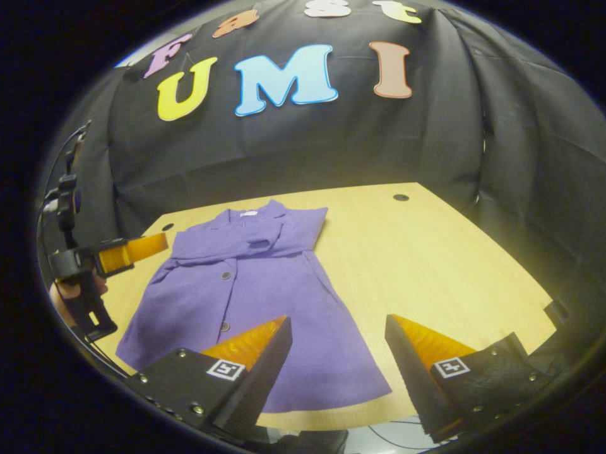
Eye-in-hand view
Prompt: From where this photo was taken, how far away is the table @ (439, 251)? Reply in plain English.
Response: Roughly 33.8 centimetres from the viewpoint.

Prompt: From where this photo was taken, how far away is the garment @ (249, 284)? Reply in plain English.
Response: Roughly 33.3 centimetres from the viewpoint.

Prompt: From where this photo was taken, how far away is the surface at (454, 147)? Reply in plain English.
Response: Roughly 52.1 centimetres from the viewpoint.

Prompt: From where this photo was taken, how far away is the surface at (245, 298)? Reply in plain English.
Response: Roughly 30.6 centimetres from the viewpoint.

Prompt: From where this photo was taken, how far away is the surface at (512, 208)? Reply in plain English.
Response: Roughly 39.3 centimetres from the viewpoint.

